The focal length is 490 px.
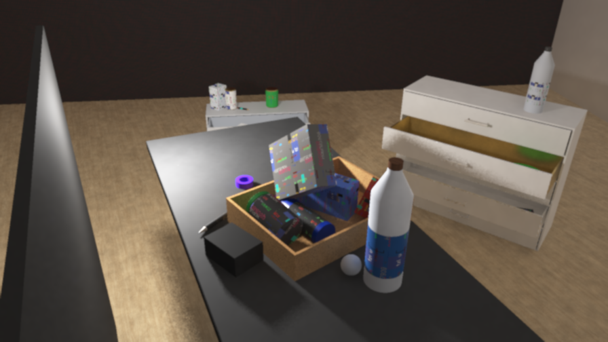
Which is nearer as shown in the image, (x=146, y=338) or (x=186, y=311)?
(x=146, y=338)

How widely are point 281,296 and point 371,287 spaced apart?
0.669ft

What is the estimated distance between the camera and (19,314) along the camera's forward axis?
1.514 ft

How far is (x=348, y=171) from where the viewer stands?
149.0 centimetres

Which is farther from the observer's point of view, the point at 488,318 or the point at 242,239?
the point at 242,239

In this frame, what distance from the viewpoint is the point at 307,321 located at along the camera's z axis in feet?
3.36

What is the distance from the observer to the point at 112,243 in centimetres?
259.1

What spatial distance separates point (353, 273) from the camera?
1.13 meters

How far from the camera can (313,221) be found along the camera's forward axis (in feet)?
4.01

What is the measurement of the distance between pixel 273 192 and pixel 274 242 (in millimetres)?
260

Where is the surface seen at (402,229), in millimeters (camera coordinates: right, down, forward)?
(204, 120, 1022)

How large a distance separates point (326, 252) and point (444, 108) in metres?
1.65

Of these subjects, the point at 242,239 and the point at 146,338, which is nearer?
the point at 242,239

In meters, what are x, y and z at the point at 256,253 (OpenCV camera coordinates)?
(-0.112, 0.195, 1.164)

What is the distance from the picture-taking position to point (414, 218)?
2.83 meters

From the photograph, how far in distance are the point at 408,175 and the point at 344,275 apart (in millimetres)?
1679

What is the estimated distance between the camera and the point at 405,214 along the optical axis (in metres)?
1.01
